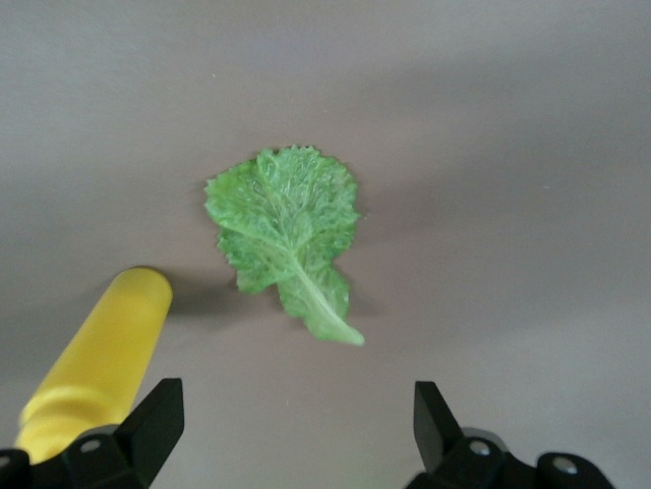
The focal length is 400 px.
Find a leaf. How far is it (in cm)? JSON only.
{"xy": [281, 206], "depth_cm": 29.3}
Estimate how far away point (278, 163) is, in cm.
28.5
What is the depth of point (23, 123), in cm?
26.2
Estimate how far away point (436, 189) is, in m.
0.32
